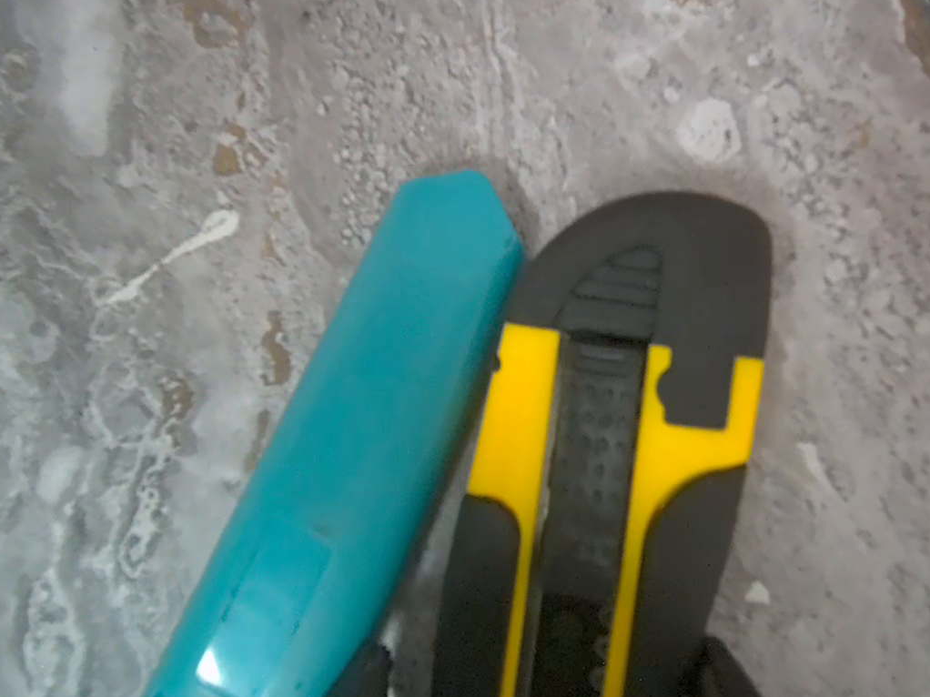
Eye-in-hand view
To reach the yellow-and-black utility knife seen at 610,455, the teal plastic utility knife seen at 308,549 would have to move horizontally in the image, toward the right.
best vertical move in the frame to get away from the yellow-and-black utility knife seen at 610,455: down
